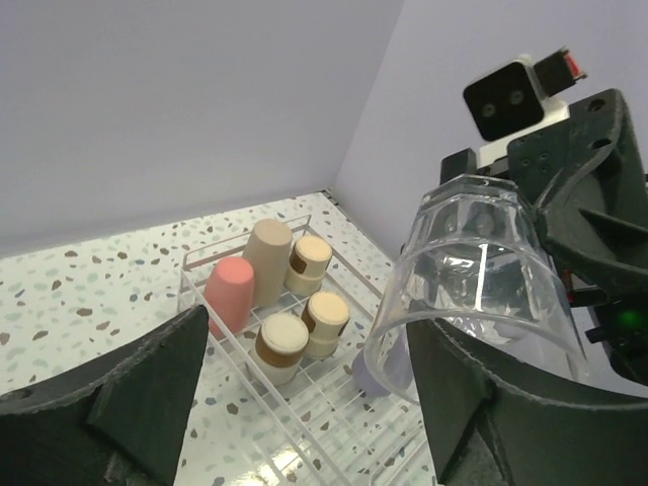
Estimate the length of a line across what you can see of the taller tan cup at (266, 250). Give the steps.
True size ≈ 14.8 cm
Edge pixels: (259, 308), (270, 219)
Apparent size = √((270 − 259)² + (308 − 219)²) = 90 px
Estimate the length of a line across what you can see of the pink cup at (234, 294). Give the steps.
True size ≈ 6.7 cm
Edge pixels: (204, 290), (252, 297)
Apparent size = √((252 − 204)² + (297 − 290)²) = 49 px
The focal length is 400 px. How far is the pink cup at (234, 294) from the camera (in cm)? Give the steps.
Depth = focal length × true size ÷ apparent size = 400 × 6.7 ÷ 49 = 54.7 cm
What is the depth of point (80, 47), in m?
0.52
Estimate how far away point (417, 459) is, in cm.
59.2
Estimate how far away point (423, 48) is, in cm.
80.7
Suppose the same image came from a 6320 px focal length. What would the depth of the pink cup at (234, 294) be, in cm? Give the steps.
Depth = focal length × true size ÷ apparent size = 6320 × 6.7 ÷ 49 = 864.2 cm
